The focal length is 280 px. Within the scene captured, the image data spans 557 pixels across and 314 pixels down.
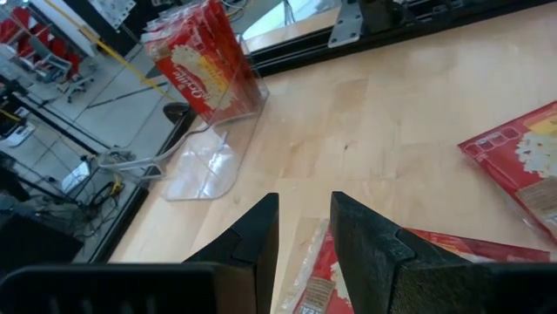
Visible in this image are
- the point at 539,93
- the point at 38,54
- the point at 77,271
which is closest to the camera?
the point at 77,271

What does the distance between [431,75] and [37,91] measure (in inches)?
230.49

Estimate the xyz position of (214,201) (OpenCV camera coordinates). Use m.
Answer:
(-0.090, 0.057, 0.381)

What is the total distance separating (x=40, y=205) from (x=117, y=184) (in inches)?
20.98

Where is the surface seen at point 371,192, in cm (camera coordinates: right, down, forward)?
(8.9, 3.2, 27.8)

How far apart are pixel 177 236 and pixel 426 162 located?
311 mm

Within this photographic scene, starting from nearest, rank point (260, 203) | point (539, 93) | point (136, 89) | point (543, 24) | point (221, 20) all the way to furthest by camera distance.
1. point (260, 203)
2. point (539, 93)
3. point (543, 24)
4. point (221, 20)
5. point (136, 89)

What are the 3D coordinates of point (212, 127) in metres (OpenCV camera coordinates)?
(-0.120, -0.056, 0.497)

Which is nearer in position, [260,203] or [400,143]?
[260,203]

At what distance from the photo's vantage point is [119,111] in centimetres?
353.7

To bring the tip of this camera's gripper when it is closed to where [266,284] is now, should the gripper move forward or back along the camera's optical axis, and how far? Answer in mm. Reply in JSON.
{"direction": "back", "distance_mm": 33}

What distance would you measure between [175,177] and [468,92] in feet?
1.382

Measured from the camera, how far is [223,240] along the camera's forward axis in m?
0.068

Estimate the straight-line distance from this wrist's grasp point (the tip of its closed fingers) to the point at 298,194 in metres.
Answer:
0.212

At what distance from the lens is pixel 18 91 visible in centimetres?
204.3

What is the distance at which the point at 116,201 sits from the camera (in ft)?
7.261

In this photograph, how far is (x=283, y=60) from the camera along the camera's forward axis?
491 mm

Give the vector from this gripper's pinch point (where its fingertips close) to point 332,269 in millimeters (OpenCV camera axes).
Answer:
(34, 73, 127)

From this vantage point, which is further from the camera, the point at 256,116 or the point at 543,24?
the point at 256,116

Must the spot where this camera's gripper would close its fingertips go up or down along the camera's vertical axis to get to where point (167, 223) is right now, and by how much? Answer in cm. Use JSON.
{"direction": "down", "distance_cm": 7.2}

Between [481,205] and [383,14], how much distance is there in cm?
29.1

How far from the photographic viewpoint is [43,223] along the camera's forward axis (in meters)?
1.895

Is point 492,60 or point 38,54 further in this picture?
point 38,54

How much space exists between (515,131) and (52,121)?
3.080 metres

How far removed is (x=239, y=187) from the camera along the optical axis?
37.5cm

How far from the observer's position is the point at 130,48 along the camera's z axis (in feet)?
17.043

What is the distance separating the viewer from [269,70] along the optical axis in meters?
0.516
